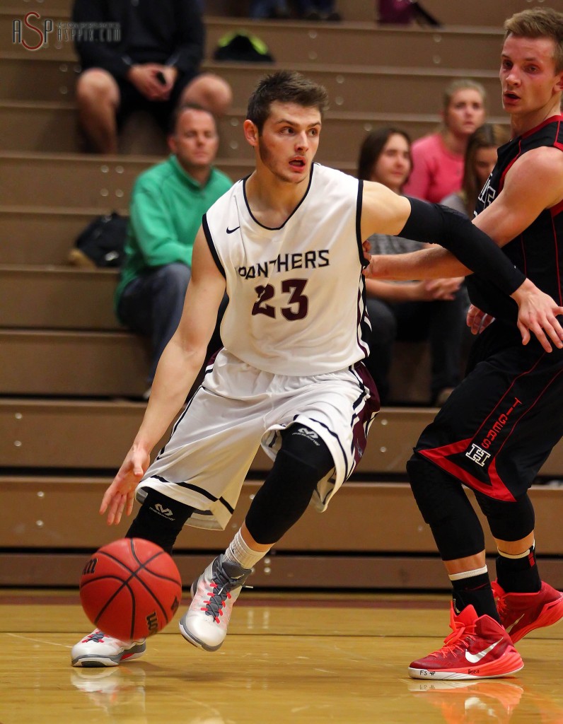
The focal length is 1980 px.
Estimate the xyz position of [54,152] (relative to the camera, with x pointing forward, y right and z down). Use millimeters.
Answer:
(13883, -1592, -1473)

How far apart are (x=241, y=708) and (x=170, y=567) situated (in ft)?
2.55

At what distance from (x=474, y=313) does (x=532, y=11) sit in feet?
3.92

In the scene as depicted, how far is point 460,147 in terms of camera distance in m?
12.2

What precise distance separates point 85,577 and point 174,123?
6.98m

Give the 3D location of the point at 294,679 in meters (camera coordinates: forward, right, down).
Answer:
(6.16, 0.04, 0.99)

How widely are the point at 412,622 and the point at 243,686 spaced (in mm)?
2581

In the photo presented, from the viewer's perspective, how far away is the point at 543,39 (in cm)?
652

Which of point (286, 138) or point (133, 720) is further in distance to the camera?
point (286, 138)

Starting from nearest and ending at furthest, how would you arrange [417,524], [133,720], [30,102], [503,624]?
[133,720] → [503,624] → [417,524] → [30,102]

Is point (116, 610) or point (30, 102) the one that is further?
point (30, 102)

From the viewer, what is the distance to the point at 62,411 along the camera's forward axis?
1027 centimetres

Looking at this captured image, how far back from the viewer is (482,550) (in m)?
6.51

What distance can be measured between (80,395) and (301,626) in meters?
3.38

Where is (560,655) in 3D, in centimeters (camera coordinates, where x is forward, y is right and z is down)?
(721, 102, 107)

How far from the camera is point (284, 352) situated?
672 cm

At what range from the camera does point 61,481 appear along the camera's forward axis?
32.3 ft

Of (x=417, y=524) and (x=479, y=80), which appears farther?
(x=479, y=80)

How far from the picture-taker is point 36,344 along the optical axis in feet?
36.0

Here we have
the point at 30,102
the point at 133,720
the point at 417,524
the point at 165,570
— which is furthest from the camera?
the point at 30,102

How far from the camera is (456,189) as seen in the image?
39.4 feet

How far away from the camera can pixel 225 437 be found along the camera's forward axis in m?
6.60

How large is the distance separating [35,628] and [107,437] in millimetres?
2626
